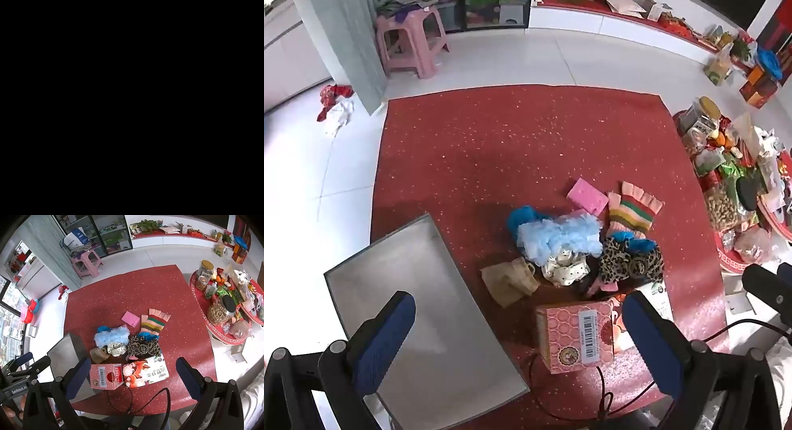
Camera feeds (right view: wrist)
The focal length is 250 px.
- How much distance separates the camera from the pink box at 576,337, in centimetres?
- 24.0 cm
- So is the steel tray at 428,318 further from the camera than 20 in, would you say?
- No
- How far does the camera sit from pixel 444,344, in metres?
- 0.270 m
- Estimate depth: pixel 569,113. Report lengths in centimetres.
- 53.2 cm
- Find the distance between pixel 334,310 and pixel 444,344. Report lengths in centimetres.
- 93.2 cm
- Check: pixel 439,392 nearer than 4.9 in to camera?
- No
